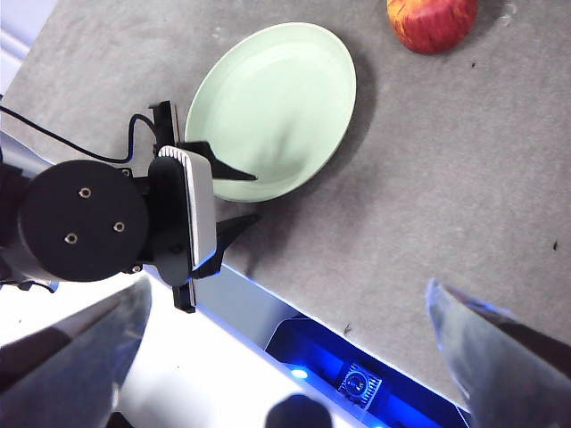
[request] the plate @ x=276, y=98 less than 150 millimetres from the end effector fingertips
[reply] No
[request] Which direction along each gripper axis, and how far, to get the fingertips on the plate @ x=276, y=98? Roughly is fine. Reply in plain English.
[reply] In the end effector's own frame, reaching the plate @ x=276, y=98 takes a move of 17 millimetres left, 30 millimetres up and 337 millimetres forward.
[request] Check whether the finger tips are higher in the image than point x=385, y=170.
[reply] No.
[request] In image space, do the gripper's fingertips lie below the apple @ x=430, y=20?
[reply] Yes.
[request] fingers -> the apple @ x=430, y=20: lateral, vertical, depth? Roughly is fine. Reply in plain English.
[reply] In the end effector's own frame, reaching the apple @ x=430, y=20 takes a move of 109 millimetres right, 98 millimetres up and 235 millimetres forward.
